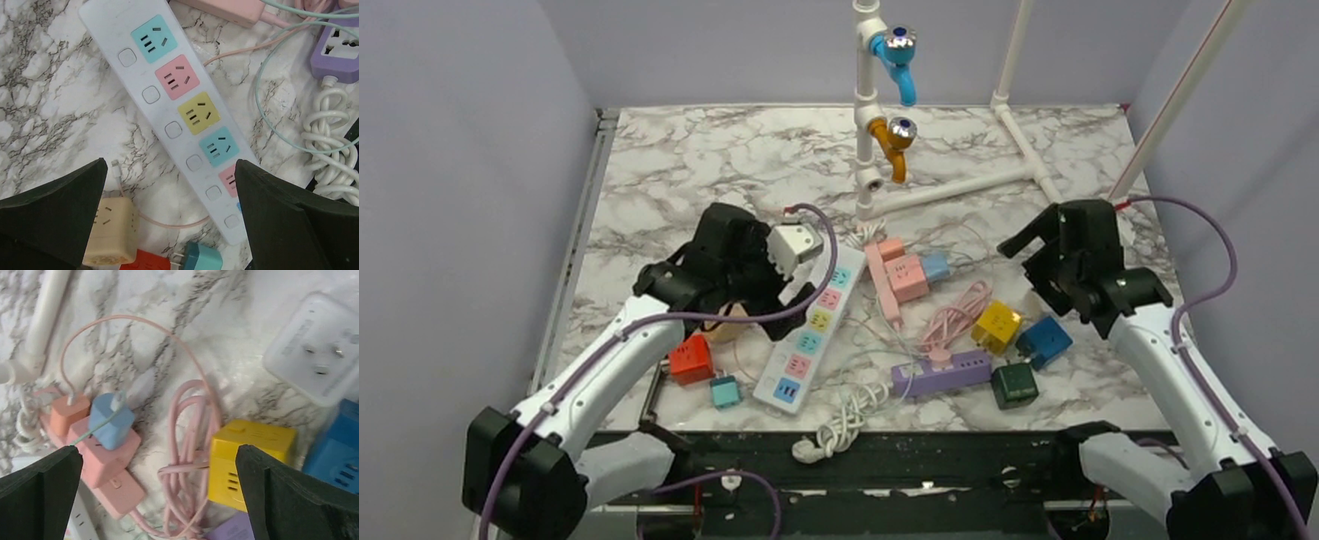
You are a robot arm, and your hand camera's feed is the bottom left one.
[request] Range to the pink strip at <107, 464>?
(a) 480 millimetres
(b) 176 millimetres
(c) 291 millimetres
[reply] c
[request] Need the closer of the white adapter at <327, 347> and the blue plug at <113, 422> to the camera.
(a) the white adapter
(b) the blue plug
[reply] a
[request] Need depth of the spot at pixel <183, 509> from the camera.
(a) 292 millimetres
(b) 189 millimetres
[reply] a
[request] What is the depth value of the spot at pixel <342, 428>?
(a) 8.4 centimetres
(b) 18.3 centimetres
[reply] b
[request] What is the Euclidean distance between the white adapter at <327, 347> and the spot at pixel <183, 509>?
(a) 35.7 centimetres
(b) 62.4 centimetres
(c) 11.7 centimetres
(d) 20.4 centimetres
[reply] d
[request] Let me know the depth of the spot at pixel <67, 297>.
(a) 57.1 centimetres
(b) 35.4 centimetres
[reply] b
